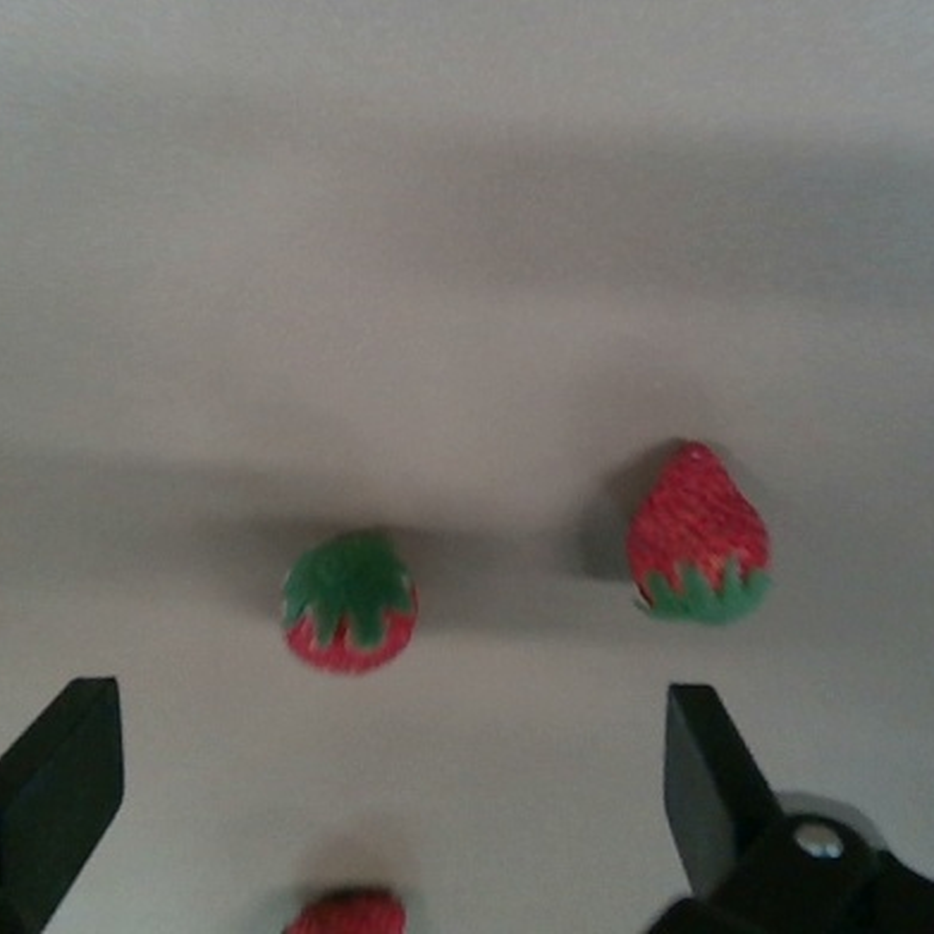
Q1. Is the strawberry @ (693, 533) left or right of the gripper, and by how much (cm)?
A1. It's 5.9 centimeters to the right.

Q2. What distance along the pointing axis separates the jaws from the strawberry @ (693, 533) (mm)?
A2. About 33 millimeters, forward only.

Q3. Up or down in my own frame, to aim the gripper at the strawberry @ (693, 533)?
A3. You'd move up.

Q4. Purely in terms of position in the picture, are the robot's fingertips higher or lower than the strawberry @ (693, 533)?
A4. The robot's fingertips are lower in the picture.

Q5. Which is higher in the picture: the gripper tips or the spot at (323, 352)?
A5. The spot at (323, 352) is higher in the picture.

